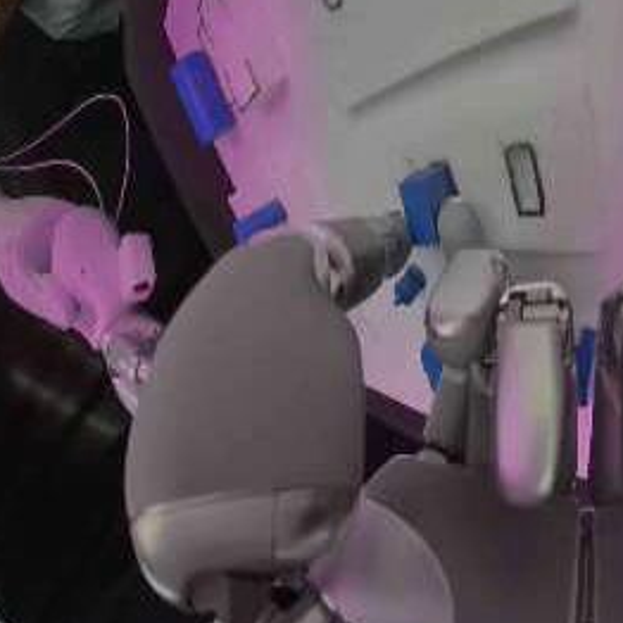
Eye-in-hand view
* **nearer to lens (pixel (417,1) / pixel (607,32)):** pixel (607,32)
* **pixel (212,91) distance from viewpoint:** 24 centimetres
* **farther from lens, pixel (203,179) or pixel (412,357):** pixel (203,179)
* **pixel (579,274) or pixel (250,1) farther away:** pixel (250,1)
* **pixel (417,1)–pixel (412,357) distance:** 21 centimetres
